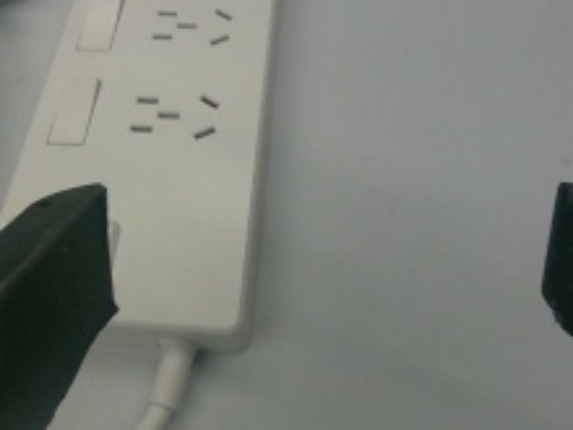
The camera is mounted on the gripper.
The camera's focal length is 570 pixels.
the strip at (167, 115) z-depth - 8.1 inches
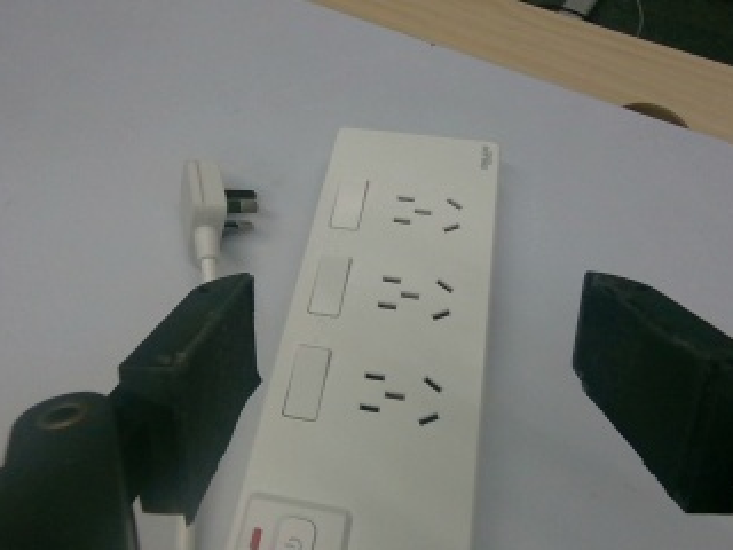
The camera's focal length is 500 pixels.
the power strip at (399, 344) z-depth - 8.1 inches
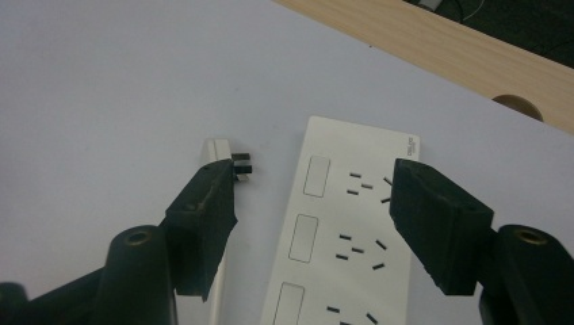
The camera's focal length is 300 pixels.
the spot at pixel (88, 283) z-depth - 2.4 inches
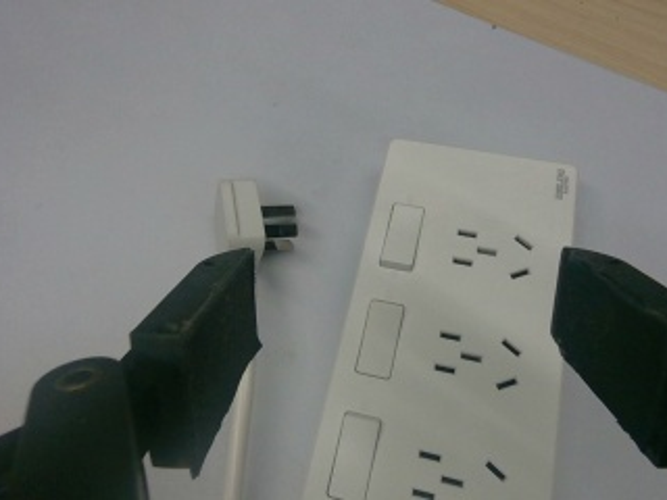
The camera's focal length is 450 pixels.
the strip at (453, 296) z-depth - 7.0 inches
